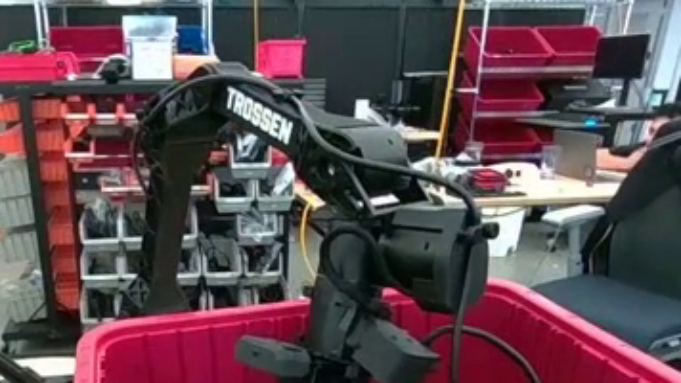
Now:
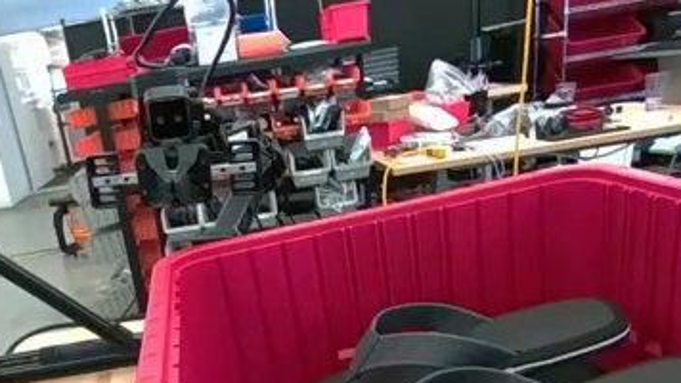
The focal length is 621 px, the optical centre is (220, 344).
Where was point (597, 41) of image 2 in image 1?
[503, 101]
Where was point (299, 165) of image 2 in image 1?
[223, 191]
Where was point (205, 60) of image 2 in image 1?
[139, 75]
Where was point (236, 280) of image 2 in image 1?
[161, 359]
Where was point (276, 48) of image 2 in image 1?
[209, 70]
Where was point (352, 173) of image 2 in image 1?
[274, 205]
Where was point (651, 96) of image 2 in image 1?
[545, 164]
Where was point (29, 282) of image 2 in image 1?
out of view
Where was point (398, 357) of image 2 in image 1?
out of view
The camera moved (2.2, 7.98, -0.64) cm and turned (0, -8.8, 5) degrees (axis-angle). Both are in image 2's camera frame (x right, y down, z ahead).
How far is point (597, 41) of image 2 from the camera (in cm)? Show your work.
In image 1: (503, 101)
Lens distortion: small
Without the rotation = (503, 101) rotated by (0, 8.8, -5) degrees = (603, 50)
Shift in y = 50 − 41 = 9 px, too small to triangulate
Depth by eye ≈ 424.3 cm
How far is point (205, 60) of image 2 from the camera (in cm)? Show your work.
In image 1: (139, 75)
Lens distortion: small
Without the rotation = (139, 75) rotated by (0, 8.8, -5) degrees = (212, 82)
Shift in y = 82 − 60 = 22 px
Pixels from centre = 82 − 344 = -262 px
Depth = (focal length × move down − pixels from centre × move ahead) ÷ shift = (621 × 7.98 − (-262) × (-0.64)) ÷ 22 = (4955.58 − 167.68) ÷ 22 = 4787.9 ÷ 22 = 217.6 cm
